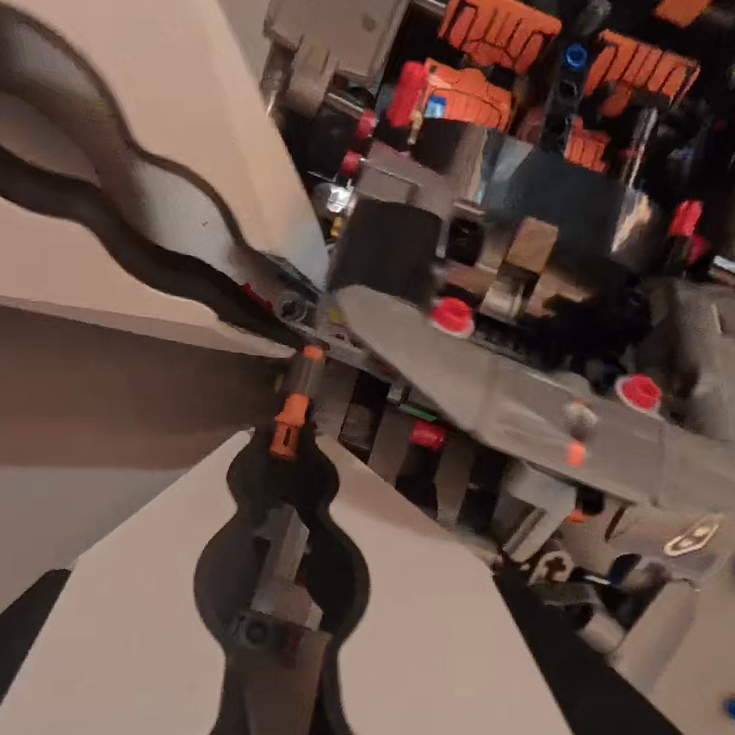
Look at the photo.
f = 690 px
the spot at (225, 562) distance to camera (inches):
3.7
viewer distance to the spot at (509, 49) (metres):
0.165
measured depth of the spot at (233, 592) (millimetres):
96
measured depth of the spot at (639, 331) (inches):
5.5
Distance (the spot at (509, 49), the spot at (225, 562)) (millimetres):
125
